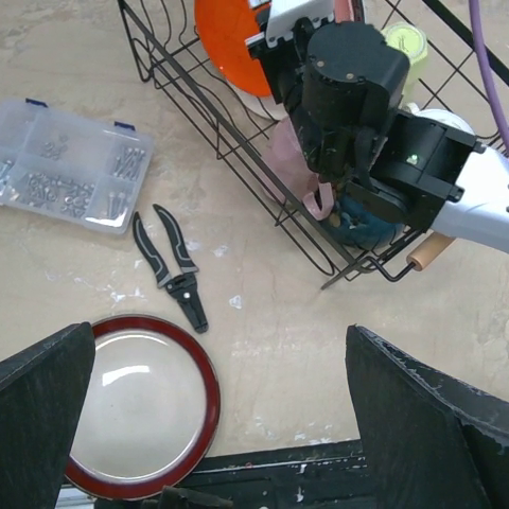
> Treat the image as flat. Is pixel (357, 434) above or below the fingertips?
Below.
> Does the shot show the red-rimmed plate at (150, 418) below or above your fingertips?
Below.
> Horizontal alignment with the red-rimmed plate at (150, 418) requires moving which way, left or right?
Left.
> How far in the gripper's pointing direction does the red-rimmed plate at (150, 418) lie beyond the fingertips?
~13 centimeters.
